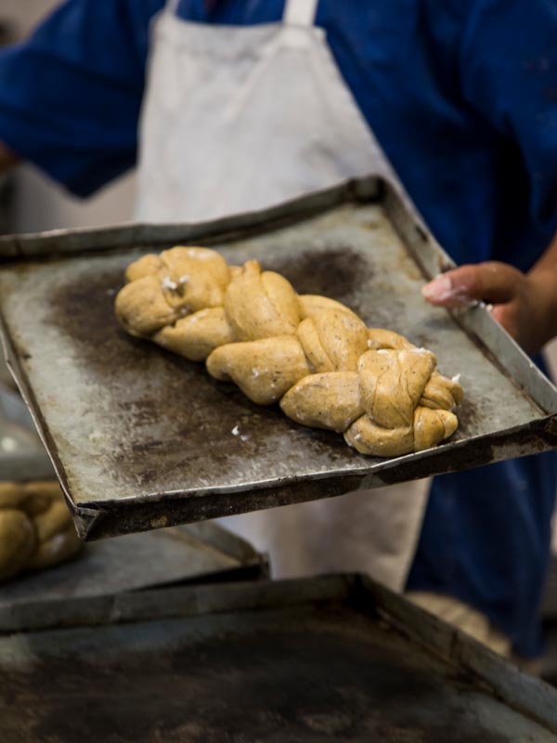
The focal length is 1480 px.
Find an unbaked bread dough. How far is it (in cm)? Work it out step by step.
Pixel: (291, 349)
Opposite edges: (127, 274), (456, 427)
Size in the image = sqrt((456 - 127)**2 + (427 - 274)**2) = 363 px
Actual size ~ 33.0 cm
Depth = focal length * actual size / size in the image = 1480 * 33.0 / 363 = 134.5 cm
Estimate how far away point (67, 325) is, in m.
1.451
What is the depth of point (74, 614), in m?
1.397
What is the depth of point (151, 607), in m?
1.420
